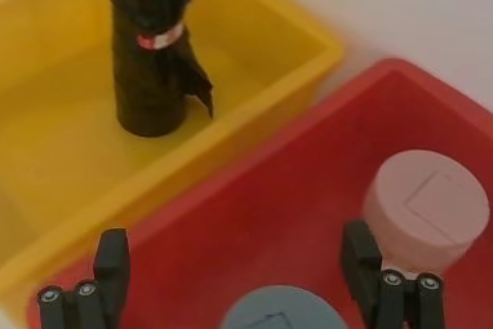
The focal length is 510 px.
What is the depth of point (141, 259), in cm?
22.4
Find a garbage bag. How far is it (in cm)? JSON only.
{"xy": [150, 3], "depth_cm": 24.4}
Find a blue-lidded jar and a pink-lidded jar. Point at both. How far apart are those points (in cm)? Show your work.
Blue-lidded jar: pixel (289, 318), depth ~ 18.4 cm
Pink-lidded jar: pixel (426, 210), depth ~ 21.6 cm
Offset in the image plane ~ 7.2 cm
Depth offset = 21.6 - 18.4 = 3.2 cm
Distance = sqrt(offset in the image plane**2 + depth offset**2) = sqrt(7.2**2 + 3.2**2) = 7.9 cm
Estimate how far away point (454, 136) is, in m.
0.278
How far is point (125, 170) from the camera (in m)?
0.317
